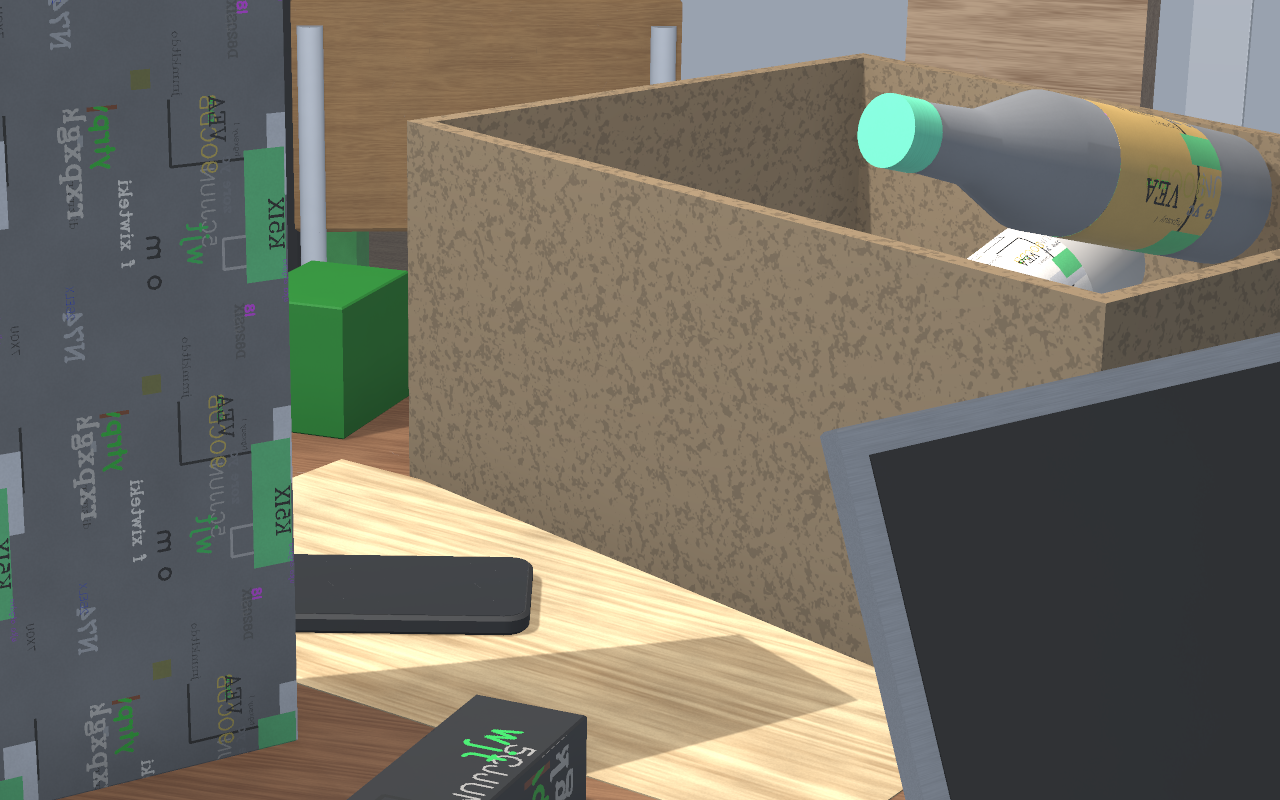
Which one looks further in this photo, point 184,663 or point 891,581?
point 184,663

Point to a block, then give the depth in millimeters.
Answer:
(346, 346), 1307 millimeters

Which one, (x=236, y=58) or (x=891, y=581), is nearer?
(x=891, y=581)

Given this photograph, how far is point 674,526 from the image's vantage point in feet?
3.708

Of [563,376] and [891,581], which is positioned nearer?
[891,581]

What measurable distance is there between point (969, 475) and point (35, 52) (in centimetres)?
32.9

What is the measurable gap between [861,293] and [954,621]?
11.47 inches

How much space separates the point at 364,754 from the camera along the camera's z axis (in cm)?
97.1

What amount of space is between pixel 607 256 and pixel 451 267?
0.358 feet

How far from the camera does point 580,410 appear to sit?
1.163 m

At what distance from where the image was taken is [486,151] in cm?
117.8

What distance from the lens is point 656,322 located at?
3.656 feet

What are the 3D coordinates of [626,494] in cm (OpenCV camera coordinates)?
(-0.6, 4.0, 115.0)

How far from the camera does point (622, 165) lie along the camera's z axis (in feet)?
4.266

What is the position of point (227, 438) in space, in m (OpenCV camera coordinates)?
(-0.143, 0.013, 0.931)

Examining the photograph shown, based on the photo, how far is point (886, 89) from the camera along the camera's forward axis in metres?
1.390

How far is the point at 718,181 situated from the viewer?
1347 mm

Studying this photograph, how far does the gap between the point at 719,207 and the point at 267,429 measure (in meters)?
0.227
